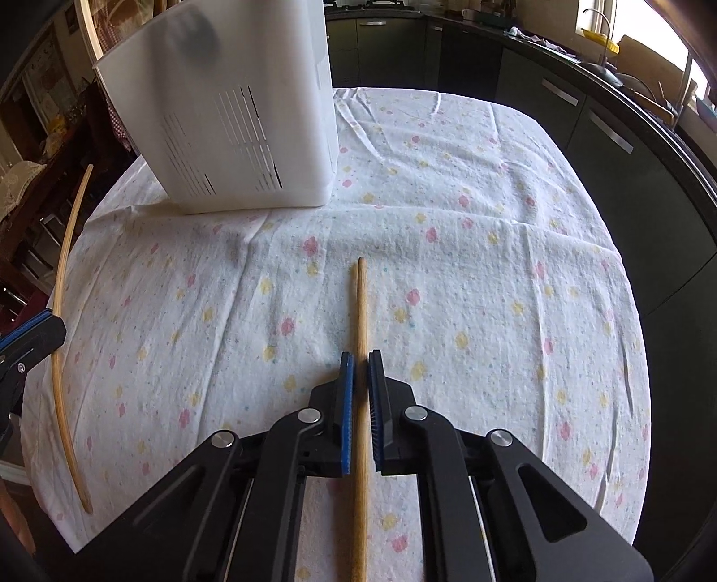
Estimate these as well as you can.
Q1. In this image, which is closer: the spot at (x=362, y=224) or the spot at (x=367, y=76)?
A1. The spot at (x=362, y=224)

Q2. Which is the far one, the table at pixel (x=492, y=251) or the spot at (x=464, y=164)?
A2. The spot at (x=464, y=164)

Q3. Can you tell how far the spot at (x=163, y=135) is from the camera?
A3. Approximately 4.8 inches

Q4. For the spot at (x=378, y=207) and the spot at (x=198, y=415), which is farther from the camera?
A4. The spot at (x=378, y=207)

